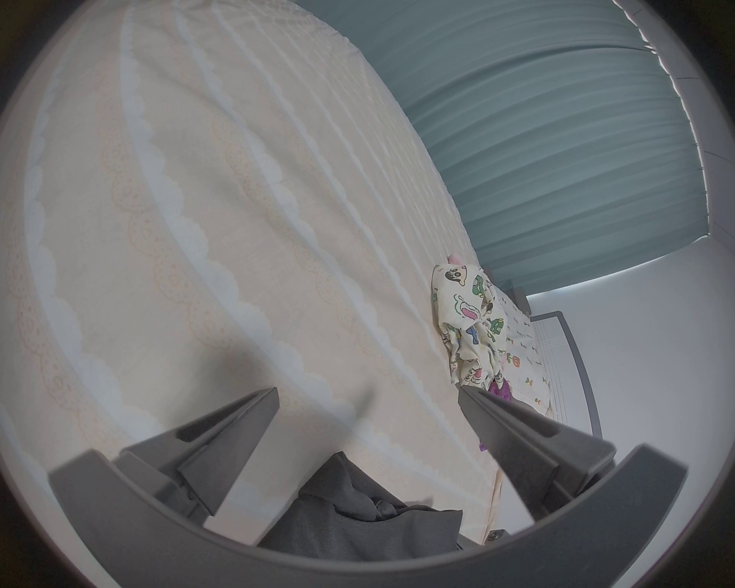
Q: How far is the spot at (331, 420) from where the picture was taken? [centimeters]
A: 11.9cm
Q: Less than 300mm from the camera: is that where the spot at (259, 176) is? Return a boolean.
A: true
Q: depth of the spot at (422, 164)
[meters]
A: 0.593m
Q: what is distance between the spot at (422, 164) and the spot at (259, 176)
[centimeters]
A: 65.0cm
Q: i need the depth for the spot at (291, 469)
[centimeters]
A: 8.8cm
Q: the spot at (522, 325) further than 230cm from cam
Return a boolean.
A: false
